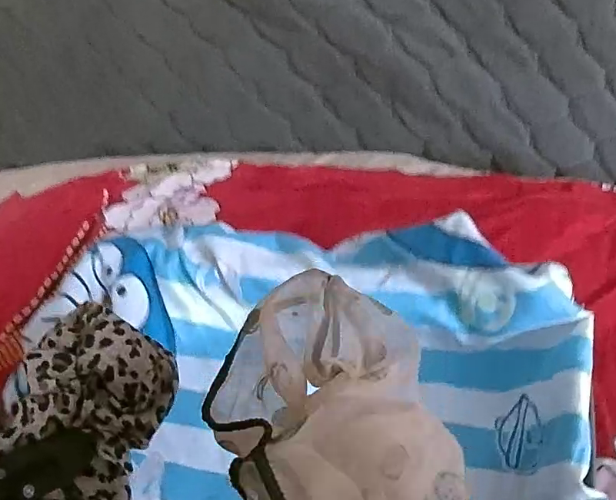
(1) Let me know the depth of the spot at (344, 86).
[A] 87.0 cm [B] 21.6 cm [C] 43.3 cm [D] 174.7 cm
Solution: C
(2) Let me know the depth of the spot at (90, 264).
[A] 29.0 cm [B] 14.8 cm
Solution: A
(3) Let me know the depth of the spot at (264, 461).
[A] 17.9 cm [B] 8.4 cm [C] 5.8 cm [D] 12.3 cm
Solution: B
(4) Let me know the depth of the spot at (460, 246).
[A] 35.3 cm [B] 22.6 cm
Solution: B
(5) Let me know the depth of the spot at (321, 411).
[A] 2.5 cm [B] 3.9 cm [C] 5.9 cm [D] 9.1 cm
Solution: D
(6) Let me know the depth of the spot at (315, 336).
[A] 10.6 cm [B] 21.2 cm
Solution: A
